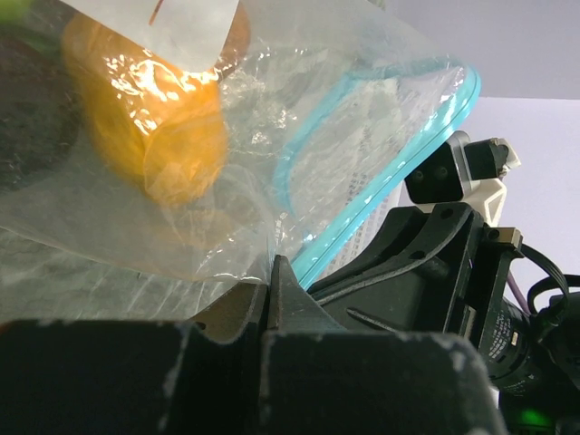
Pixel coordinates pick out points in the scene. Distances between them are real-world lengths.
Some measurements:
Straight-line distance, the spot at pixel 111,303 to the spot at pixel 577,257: 32.2 inches.
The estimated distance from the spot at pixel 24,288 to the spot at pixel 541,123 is 37.5 inches.
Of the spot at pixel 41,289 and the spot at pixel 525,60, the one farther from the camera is the spot at pixel 525,60.
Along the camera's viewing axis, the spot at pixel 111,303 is 9.7 inches out.
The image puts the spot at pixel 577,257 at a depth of 27.0 inches.
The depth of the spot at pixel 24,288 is 7.7 inches.
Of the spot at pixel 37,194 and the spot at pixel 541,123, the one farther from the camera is the spot at pixel 541,123.
